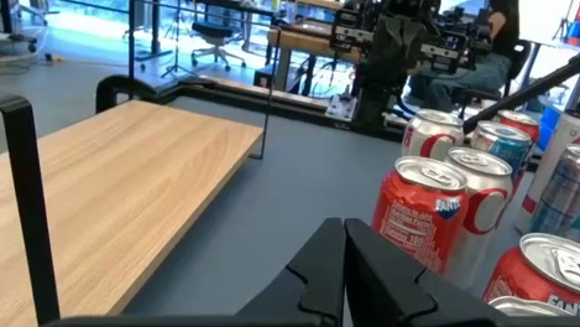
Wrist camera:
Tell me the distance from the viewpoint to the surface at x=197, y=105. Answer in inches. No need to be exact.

about 30 in

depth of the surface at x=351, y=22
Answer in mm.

about 565 mm

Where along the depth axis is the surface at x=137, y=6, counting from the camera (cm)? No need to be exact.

about 448 cm

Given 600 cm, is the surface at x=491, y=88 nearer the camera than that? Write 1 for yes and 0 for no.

1

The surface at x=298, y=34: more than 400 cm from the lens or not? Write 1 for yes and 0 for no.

0

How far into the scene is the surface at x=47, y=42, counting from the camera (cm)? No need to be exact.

about 438 cm

